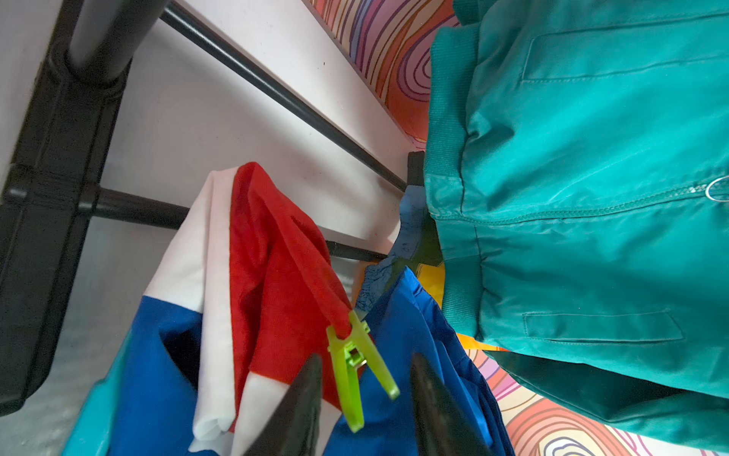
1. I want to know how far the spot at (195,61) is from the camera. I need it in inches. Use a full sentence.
Relative to the camera, the spot at (195,61) sits at a depth of 9.8 inches.
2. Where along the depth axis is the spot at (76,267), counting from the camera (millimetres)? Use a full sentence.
Along the camera's viewing axis, the spot at (76,267) is 166 millimetres out.
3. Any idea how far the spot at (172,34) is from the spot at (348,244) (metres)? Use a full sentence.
Between the spot at (172,34) and the spot at (348,244), the distance is 0.322 metres.
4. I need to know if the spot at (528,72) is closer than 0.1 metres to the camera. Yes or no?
no
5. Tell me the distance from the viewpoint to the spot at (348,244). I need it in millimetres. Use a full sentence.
The depth of the spot at (348,244) is 443 millimetres.
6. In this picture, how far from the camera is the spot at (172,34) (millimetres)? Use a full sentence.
The depth of the spot at (172,34) is 235 millimetres.
